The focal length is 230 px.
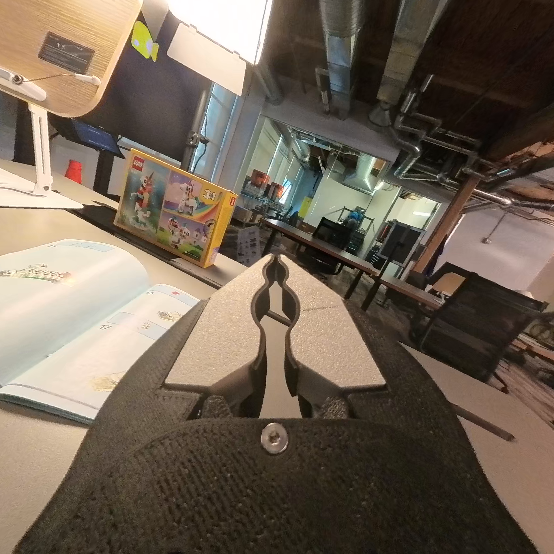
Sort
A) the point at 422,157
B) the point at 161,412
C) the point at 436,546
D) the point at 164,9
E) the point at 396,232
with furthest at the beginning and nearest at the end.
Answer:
the point at 422,157 > the point at 396,232 > the point at 164,9 > the point at 161,412 > the point at 436,546

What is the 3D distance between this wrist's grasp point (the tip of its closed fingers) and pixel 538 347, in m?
2.778

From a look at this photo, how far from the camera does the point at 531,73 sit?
2642 mm

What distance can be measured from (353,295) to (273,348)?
4112 mm

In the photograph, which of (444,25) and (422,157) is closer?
(444,25)

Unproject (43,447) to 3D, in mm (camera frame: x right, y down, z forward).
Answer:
(-119, 87, 118)

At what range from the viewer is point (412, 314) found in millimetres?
4518

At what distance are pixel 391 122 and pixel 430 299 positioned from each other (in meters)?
3.445

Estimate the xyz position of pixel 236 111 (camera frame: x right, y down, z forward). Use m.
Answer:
(-0.821, -3.359, 4.709)

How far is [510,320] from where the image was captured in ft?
4.921

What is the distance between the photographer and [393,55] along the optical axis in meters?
2.586

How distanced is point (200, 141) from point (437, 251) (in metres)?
5.092

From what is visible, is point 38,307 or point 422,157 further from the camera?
point 422,157

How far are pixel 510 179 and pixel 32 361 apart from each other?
5.285 metres

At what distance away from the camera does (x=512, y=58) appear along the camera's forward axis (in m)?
2.534

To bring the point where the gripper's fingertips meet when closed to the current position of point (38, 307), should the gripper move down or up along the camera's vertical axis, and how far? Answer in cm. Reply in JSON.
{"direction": "down", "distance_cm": 3.6}

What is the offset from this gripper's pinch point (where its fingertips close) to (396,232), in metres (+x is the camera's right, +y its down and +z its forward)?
(0.950, -0.339, 1.696)

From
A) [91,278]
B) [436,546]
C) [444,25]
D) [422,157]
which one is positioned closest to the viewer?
[436,546]

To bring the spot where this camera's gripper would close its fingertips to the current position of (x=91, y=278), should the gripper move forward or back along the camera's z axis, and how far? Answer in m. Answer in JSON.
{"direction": "forward", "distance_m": 0.063}

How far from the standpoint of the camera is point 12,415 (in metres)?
0.125

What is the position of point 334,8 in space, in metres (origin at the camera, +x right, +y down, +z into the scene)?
(0.552, -2.560, 2.219)

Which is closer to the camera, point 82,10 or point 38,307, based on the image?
point 38,307

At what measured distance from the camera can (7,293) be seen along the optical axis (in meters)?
0.164

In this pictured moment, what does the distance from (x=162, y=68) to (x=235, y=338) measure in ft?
6.936

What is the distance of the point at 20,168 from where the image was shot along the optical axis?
524mm

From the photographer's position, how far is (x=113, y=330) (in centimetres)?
19.6

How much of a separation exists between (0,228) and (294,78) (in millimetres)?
5569
